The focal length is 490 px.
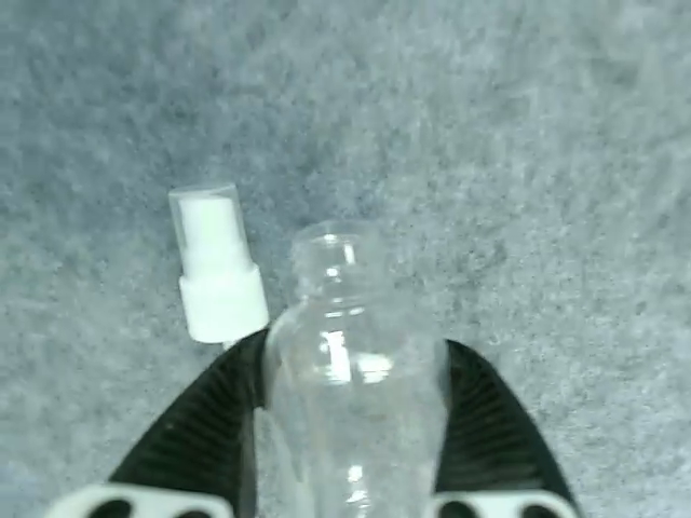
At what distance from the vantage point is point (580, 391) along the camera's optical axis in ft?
0.538

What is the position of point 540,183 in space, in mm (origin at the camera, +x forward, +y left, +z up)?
(138, -52, 21)

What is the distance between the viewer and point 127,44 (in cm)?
12.6

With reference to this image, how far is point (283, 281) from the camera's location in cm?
15.0

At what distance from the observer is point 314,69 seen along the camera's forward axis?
0.128 meters

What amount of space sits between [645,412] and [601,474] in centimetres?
2.9

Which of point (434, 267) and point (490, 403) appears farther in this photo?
point (434, 267)

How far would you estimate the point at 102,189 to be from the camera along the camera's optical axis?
0.459 ft

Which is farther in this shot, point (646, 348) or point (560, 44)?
point (646, 348)

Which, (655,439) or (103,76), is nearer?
(103,76)

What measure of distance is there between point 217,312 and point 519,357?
0.097 metres

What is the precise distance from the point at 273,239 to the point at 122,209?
0.145ft

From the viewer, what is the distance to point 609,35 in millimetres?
124

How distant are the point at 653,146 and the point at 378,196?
0.077 m

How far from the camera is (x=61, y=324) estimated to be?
0.155m

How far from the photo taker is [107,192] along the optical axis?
14.0cm

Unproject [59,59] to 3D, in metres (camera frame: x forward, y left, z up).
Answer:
(0.128, 0.078, 0.052)
